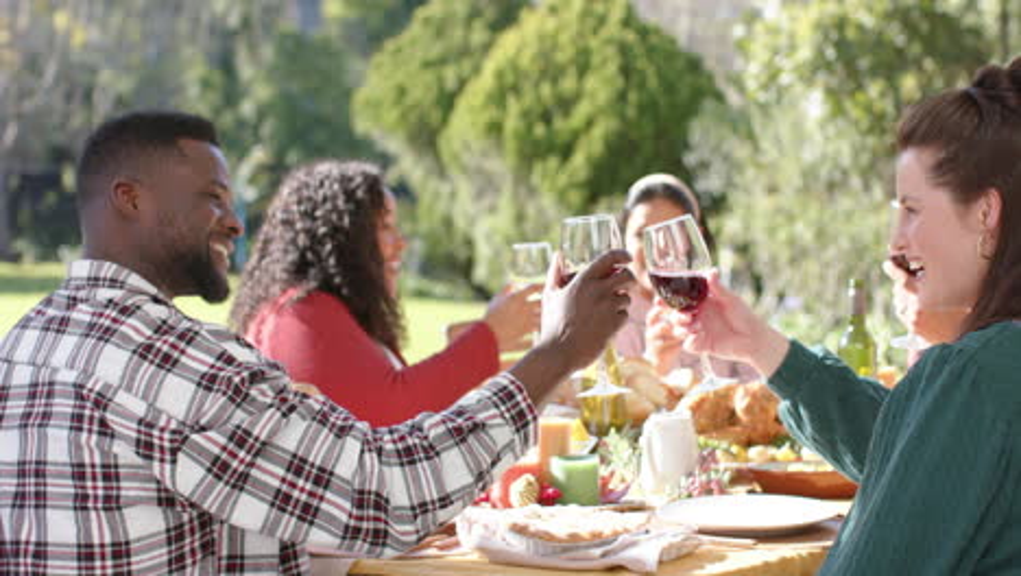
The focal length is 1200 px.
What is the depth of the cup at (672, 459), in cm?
269.1
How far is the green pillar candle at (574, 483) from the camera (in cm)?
258.0
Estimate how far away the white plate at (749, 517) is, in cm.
232.8
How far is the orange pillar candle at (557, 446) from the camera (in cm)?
268.4
